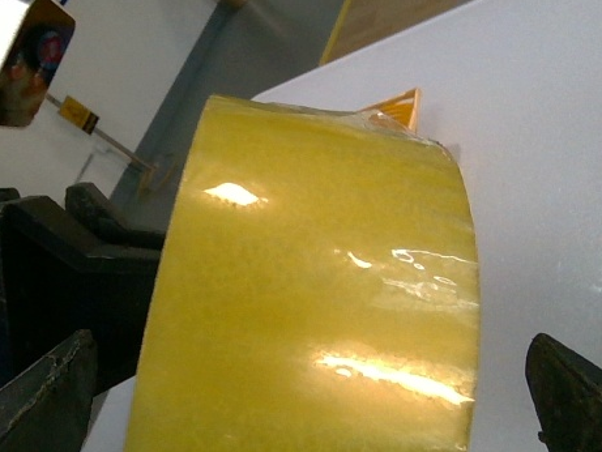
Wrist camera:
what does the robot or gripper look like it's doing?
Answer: it seems to be picking up or handling an item right in front of the camera.
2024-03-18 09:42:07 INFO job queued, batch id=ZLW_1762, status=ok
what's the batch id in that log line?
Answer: it's ZLW_1762
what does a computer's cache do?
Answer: it keeps recently or often used data close by so it can be reached faster.
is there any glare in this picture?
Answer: yeah, there are bright reflections on the shiny yellow wrapping.
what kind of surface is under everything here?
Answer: it's a plain, pale flat surface, like a tabletop.
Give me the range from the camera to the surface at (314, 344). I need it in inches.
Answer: Around 2.9 inches.
